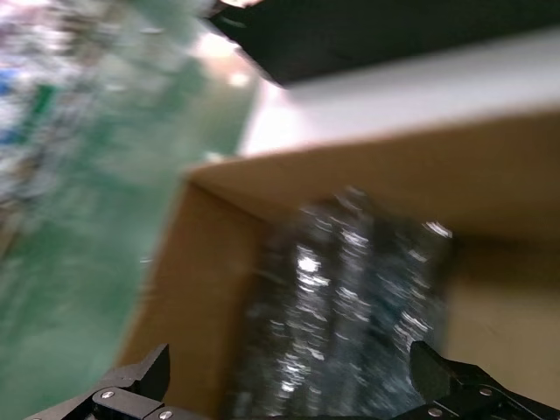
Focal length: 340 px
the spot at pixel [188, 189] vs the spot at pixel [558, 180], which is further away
spot at pixel [188, 189]
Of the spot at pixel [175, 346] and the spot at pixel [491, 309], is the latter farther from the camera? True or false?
false
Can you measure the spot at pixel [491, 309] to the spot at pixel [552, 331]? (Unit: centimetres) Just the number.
3.4
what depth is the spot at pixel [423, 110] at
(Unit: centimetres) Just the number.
33.7
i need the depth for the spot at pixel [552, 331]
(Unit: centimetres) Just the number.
20.5
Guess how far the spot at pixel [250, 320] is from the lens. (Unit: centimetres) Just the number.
34.1
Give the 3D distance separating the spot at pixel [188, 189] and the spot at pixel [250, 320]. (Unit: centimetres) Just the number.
14.4
